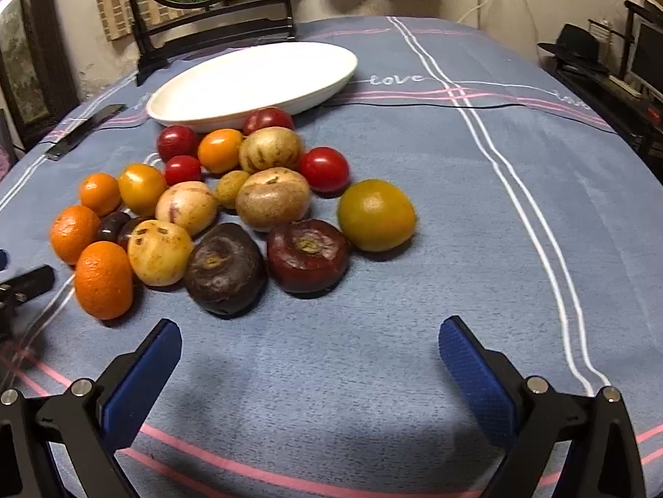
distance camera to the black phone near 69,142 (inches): 14.3
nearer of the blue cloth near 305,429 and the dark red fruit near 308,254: blue cloth
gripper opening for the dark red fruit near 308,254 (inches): 1.6
